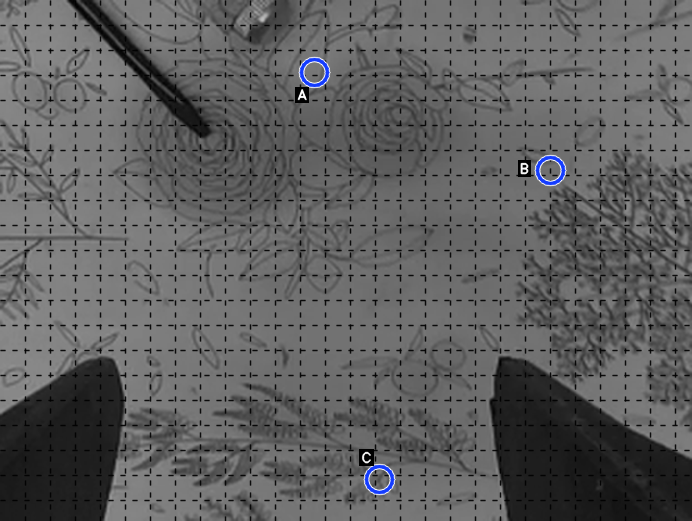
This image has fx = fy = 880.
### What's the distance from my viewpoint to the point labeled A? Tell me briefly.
19.8 centimeters from the camera.

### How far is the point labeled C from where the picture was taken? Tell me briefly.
Approximately 23.9 centimeters.

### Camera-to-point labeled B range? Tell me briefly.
19.8 centimeters from the camera.

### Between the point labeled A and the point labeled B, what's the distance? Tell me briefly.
approx 5.8 centimeters

